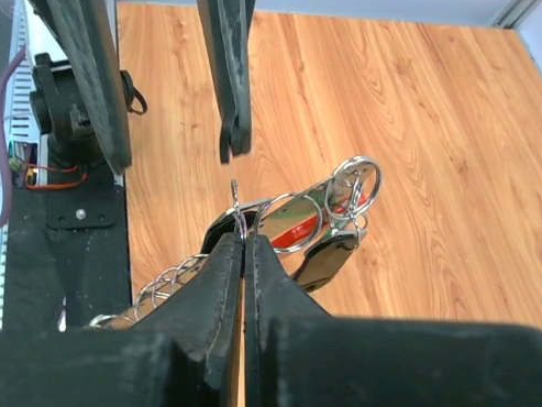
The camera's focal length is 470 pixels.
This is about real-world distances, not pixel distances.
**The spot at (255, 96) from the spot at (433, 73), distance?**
about 31.2 centimetres

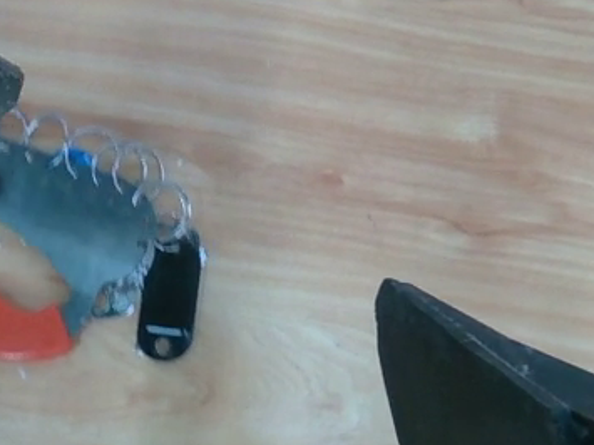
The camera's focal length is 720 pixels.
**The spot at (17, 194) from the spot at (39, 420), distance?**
about 9.0 centimetres

